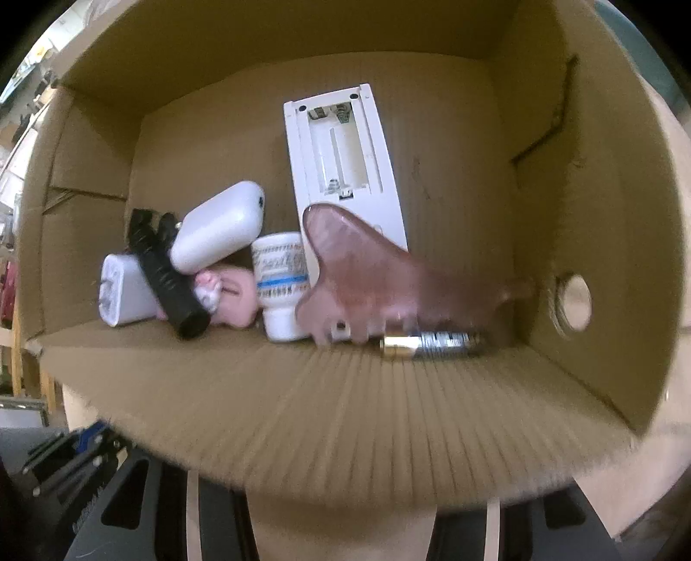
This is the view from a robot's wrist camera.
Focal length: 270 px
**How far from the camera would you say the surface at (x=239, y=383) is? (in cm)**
Approx. 7.9 cm

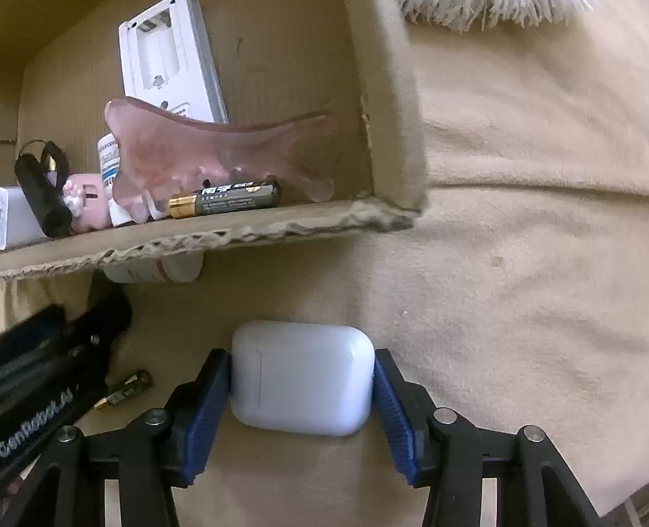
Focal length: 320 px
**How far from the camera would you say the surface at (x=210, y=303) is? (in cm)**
Approx. 12.0 cm

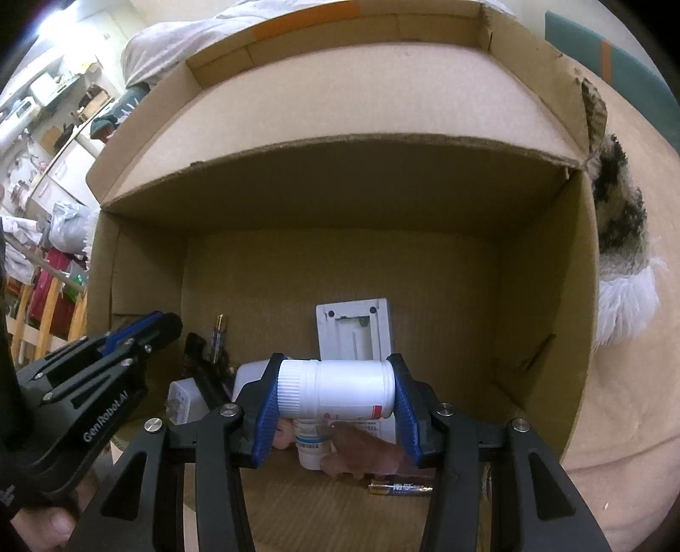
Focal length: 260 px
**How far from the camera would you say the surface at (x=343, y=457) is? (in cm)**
Approx. 14.0 cm

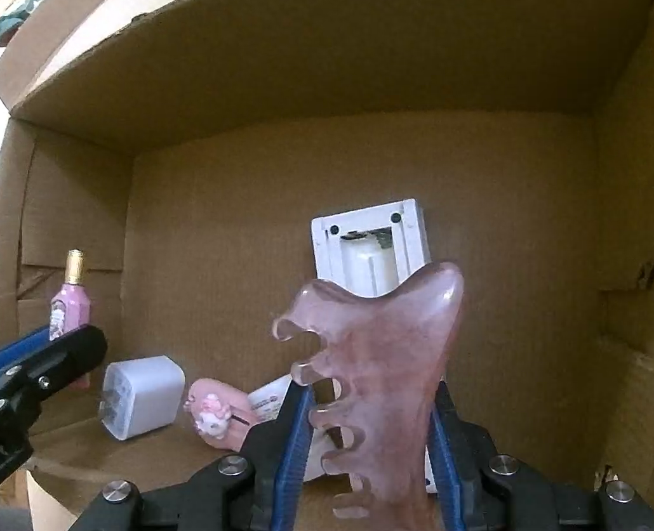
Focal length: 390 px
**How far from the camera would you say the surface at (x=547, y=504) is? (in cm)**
Approx. 5.7 cm

